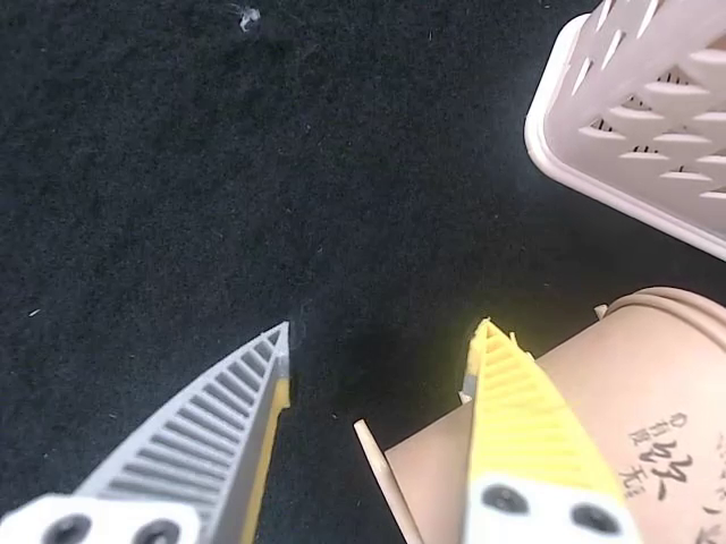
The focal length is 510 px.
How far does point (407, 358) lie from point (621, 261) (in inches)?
3.46

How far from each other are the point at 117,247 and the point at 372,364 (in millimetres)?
92

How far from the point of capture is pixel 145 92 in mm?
175

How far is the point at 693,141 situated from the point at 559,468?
0.11 metres

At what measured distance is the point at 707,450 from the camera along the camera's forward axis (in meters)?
0.10

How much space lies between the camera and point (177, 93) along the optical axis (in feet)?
0.58

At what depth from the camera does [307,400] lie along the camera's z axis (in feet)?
0.56

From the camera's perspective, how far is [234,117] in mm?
179

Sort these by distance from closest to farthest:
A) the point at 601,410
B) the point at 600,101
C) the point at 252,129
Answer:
the point at 601,410 < the point at 600,101 < the point at 252,129

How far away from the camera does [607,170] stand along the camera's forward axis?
0.18 meters

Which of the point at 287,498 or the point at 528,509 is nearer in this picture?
the point at 528,509

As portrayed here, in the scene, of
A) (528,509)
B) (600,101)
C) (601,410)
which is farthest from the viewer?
(600,101)

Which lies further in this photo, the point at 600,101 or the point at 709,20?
the point at 600,101

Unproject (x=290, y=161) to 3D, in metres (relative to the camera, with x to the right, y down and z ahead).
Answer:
(-0.020, -0.036, 0.179)

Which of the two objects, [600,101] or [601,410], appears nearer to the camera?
[601,410]

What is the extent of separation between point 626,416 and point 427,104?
0.408 ft

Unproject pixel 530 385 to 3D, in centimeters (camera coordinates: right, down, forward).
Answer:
(3.6, 2.4, 10.3)

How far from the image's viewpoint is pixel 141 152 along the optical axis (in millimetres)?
173

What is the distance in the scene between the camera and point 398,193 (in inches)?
7.21

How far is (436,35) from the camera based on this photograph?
194 mm

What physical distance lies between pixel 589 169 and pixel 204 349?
0.14 m

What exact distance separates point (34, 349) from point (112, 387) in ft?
0.09

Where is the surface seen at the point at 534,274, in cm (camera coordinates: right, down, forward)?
(6.6, 0.4, 18.6)
